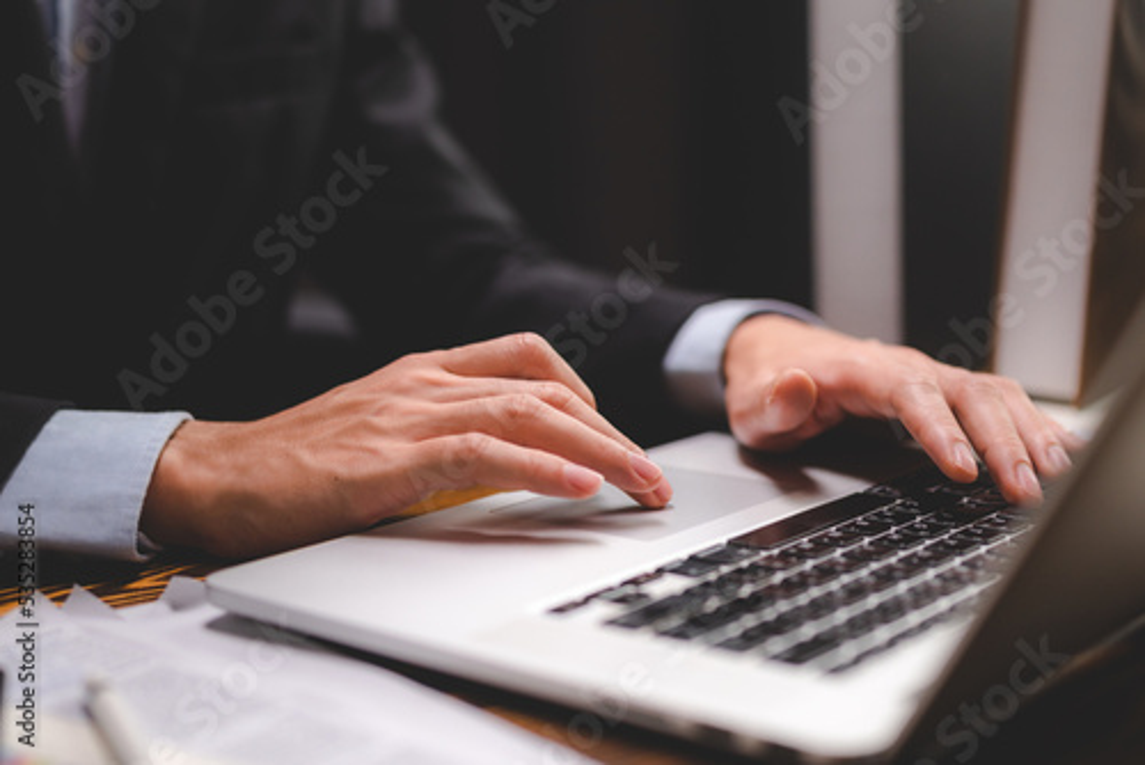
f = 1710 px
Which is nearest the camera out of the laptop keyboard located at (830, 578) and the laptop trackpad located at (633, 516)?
The laptop keyboard, by the look of it.
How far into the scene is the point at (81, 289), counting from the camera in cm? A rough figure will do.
Around 87cm.
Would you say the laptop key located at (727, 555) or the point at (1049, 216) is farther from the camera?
I'd go with the point at (1049, 216).
